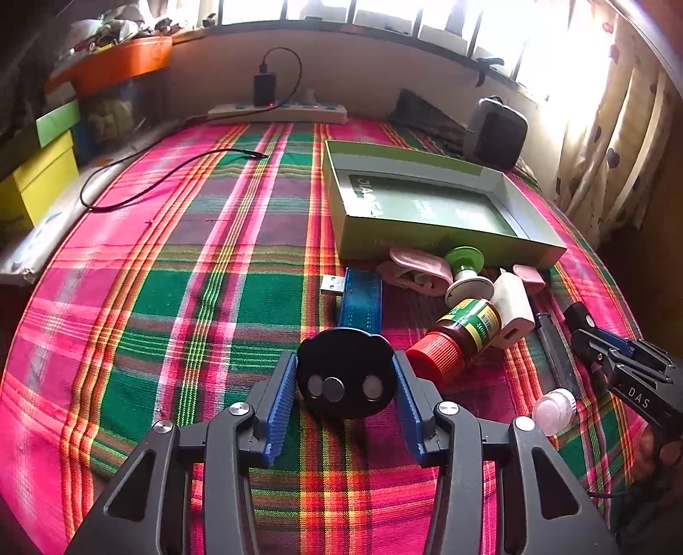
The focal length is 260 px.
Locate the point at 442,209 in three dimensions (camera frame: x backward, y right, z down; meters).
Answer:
(-0.245, 0.104, -0.082)

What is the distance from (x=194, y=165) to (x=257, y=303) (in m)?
0.223

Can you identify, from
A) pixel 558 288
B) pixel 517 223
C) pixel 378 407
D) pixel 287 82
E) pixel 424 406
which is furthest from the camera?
pixel 287 82

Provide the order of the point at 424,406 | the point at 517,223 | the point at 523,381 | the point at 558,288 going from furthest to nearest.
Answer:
1. the point at 517,223
2. the point at 558,288
3. the point at 523,381
4. the point at 424,406

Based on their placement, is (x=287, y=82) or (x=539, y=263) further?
(x=287, y=82)

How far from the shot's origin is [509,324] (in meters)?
0.133

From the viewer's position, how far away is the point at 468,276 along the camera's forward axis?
0.154 meters

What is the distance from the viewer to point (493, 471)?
0.319 feet

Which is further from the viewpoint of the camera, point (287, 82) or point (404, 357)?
point (287, 82)

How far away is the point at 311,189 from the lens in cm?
23.5

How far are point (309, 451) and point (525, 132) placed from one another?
0.544 m

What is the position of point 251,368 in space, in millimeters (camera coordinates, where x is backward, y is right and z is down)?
(-122, -45, 39)

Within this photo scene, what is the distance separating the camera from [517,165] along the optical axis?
439 mm

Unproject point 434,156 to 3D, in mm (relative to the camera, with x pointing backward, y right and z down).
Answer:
(-263, 109, -155)

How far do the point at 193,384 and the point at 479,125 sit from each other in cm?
50.5

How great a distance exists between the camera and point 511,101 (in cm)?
42.5

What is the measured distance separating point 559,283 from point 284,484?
0.301 m

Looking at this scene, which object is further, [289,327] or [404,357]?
[289,327]

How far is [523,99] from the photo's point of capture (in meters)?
0.413

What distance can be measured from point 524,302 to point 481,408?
0.227 ft

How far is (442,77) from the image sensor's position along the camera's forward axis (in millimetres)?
407

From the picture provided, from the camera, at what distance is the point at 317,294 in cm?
15.8

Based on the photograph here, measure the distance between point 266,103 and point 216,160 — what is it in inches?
8.71
